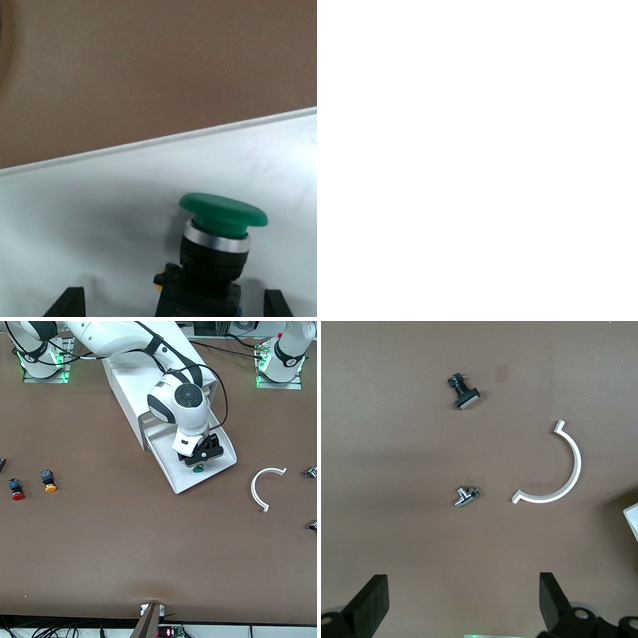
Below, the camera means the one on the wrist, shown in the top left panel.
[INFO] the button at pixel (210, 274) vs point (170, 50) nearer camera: the button at pixel (210, 274)
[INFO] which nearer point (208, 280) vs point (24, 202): point (208, 280)
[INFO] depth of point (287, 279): 15.9 centimeters
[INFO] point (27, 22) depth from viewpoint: 27.8 centimeters
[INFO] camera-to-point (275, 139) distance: 16.4 centimeters
